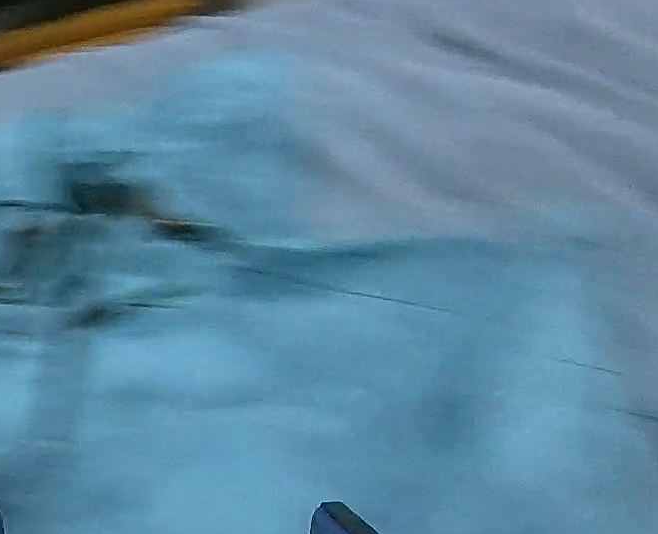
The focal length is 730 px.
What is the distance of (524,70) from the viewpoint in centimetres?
68.3

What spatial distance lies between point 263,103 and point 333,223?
14.3 cm

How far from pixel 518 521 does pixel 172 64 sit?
0.744m

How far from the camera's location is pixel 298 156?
593mm

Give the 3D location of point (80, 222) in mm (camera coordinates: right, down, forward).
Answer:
(-182, -34, 533)

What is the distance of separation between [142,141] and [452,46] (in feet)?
1.194

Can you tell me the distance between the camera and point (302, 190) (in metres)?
0.572

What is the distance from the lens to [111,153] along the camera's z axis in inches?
23.10

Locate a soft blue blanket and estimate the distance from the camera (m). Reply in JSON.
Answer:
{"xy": [598, 124], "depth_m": 0.565}

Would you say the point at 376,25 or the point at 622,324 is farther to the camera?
the point at 376,25

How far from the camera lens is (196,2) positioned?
5.975 feet

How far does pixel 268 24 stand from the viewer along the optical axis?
37.60 inches

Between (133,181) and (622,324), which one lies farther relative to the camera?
(133,181)

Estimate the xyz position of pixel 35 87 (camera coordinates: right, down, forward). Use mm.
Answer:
(-377, -243, 915)

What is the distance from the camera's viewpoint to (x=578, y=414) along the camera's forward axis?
34.0cm

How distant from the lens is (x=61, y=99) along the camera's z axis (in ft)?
2.821

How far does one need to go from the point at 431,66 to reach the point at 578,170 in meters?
0.276
